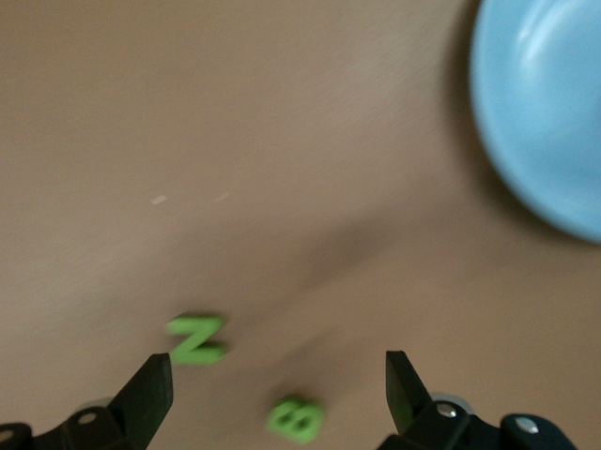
(1) Estimate how far from the lens point 586,269 is.
Solution: around 22.7 cm
(2) What's the length of the vector from point 569,141 to point 92,373?
Solution: around 33.9 cm
(3) So is point 346,244 further from the camera than 50 cm, would you say?
Solution: no
(4) Where along the depth axis is point 286,166, counting from the camera?
Solution: around 22.4 cm
(5) Nearer to camera: point 92,373, or point 569,141?
Solution: point 569,141
(6) How far is point 586,269 away from point 150,295?
Solution: around 28.0 cm
